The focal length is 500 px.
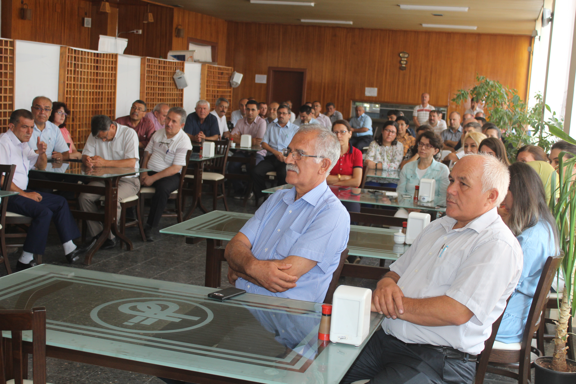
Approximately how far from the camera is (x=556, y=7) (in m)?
7.19

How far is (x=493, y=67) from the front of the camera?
41.2 feet

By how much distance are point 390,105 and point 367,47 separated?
1613 millimetres

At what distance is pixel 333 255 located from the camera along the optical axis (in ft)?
6.97

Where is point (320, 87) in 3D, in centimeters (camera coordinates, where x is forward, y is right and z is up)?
(1341, 85, 279)

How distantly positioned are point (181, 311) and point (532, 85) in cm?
1187

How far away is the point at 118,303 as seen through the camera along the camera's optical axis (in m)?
1.69

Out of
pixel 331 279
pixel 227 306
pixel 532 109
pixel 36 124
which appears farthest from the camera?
pixel 532 109

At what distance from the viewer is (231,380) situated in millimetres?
1281

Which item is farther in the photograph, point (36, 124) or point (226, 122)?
point (226, 122)

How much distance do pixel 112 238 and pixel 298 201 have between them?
3.13 m

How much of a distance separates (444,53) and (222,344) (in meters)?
12.7

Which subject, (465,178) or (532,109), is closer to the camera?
(465,178)

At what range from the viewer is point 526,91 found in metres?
12.4

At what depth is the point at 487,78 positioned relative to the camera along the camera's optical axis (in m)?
10.6

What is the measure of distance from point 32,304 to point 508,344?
1.88 m

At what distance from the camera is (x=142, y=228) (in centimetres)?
515

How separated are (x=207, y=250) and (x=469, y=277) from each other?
1.60 m

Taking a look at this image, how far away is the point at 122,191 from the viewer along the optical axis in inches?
193

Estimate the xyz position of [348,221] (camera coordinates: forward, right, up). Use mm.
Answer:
(2189, 261, -129)

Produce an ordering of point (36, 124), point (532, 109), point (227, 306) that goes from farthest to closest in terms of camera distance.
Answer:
point (532, 109) → point (36, 124) → point (227, 306)

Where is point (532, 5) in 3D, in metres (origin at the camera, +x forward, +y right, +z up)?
(8.77, 4.25, 3.23)

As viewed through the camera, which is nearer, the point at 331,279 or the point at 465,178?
the point at 465,178
